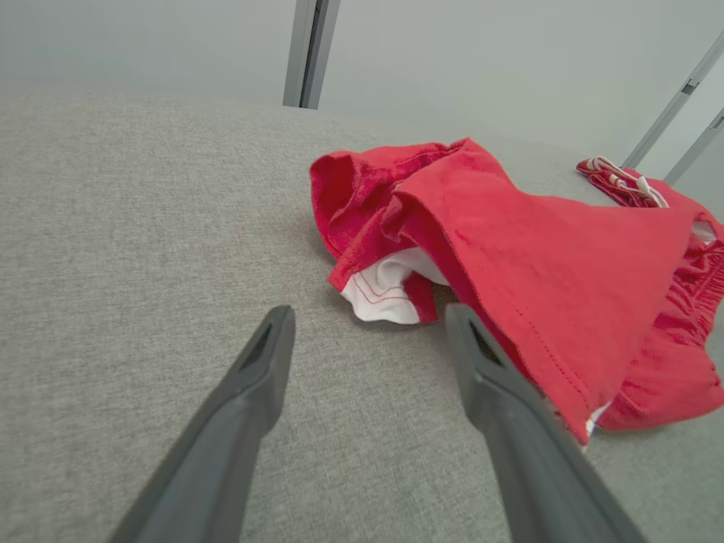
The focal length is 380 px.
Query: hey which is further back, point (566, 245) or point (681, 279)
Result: Point (681, 279).
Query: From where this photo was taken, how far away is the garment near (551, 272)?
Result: About 164 millimeters.
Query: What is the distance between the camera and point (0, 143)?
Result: About 207 millimeters.
